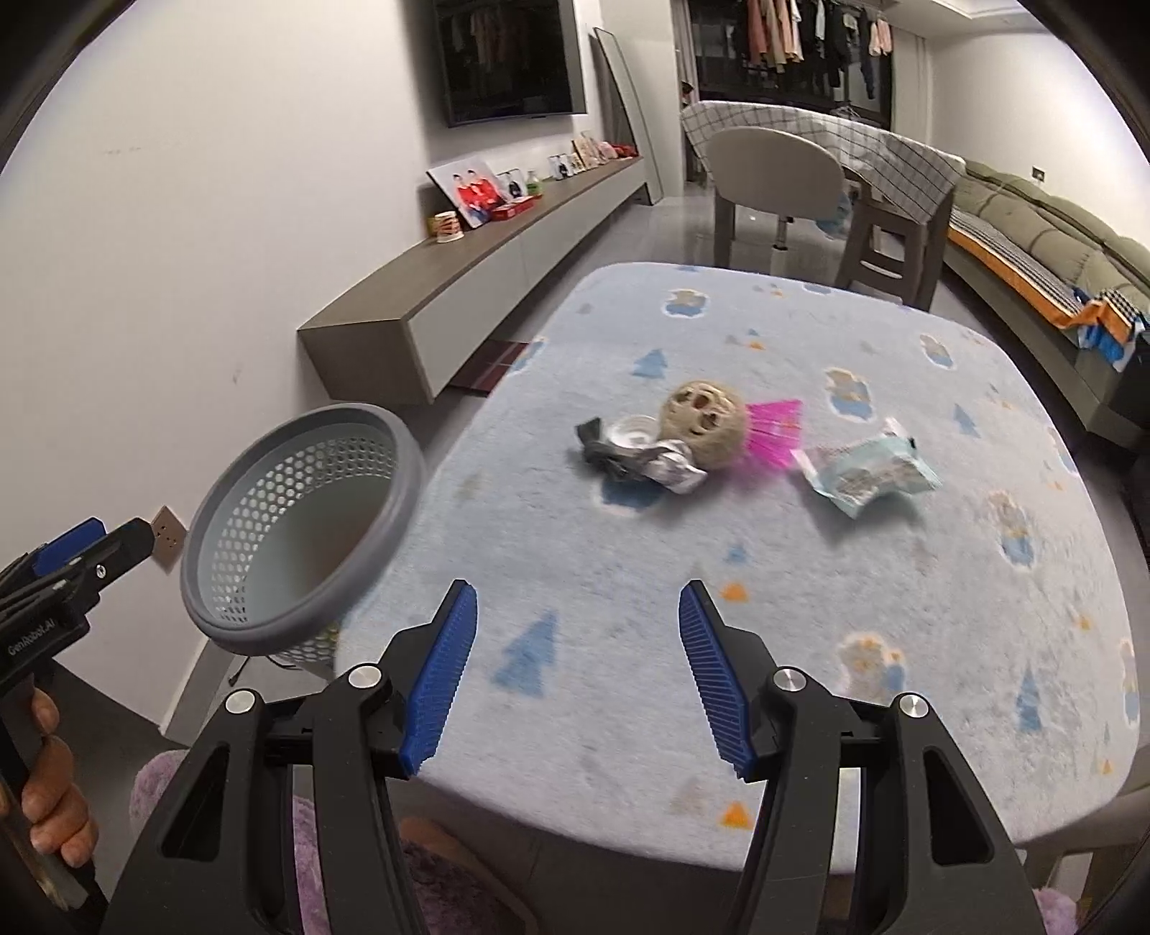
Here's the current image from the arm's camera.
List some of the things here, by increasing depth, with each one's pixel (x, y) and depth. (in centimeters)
- light blue snack packet: [852, 476]; 26.9 cm
- crumpled silver wrapper: [669, 462]; 28.6 cm
- pink plastic shuttlecock: [774, 429]; 28.9 cm
- beige round ball: [710, 417]; 29.5 cm
- gray plastic basket: [309, 516]; 45.6 cm
- wooden TV cabinet: [399, 334]; 73.6 cm
- beige chair: [784, 175]; 76.9 cm
- beige chair: [861, 262]; 123.2 cm

